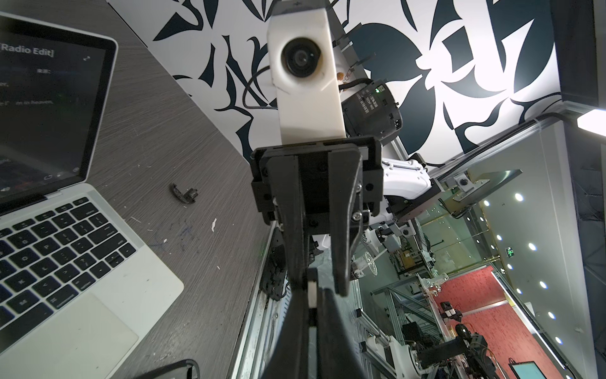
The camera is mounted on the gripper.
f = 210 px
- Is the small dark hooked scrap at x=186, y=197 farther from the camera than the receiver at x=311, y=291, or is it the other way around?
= small dark hooked scrap
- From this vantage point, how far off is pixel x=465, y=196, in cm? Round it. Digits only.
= 73
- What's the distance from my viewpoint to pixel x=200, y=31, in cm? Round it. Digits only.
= 63
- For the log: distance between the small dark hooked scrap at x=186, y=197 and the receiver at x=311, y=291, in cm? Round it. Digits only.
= 45
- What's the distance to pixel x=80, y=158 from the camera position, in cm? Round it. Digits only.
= 29
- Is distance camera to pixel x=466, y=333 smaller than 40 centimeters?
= no
